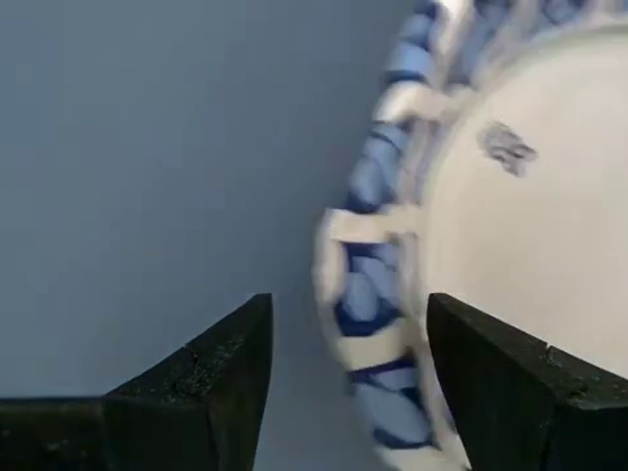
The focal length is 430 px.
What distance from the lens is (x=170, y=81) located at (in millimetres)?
151

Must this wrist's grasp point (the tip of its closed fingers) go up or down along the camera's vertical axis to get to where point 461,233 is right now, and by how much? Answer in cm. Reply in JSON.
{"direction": "up", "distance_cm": 2.1}

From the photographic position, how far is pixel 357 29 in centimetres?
15.2

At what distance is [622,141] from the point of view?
5.71 inches

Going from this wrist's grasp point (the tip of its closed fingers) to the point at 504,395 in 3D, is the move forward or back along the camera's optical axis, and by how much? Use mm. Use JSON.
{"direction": "back", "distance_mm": 38}

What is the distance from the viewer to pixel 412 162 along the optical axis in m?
0.128

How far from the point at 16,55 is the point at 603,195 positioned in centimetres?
21.2

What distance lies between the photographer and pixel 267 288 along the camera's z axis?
151mm

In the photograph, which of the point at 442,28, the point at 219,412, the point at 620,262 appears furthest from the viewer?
the point at 620,262

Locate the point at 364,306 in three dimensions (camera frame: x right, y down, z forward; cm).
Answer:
(1.4, 1.9, 11.6)

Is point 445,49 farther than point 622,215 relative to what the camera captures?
No

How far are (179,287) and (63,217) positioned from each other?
0.048m

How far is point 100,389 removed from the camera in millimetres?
149

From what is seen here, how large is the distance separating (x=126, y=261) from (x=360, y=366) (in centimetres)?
9.1

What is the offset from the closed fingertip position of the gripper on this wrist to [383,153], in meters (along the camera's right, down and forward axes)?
(0.010, -0.043, 0.011)

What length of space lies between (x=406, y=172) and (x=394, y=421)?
7.1 centimetres

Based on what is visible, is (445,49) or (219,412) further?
(445,49)

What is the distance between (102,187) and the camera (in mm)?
150

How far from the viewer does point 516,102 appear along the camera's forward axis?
13.9 centimetres

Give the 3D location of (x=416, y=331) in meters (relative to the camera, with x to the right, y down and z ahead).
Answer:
(0.029, 0.027, 0.119)

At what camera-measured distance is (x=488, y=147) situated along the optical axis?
0.464ft

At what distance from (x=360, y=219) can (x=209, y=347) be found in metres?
0.059

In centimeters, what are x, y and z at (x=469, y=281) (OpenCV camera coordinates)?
(5.1, 1.5, 14.0)

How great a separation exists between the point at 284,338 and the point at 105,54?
120 mm

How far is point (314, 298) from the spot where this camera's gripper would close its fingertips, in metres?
0.043

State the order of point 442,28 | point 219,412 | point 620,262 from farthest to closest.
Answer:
point 620,262
point 442,28
point 219,412
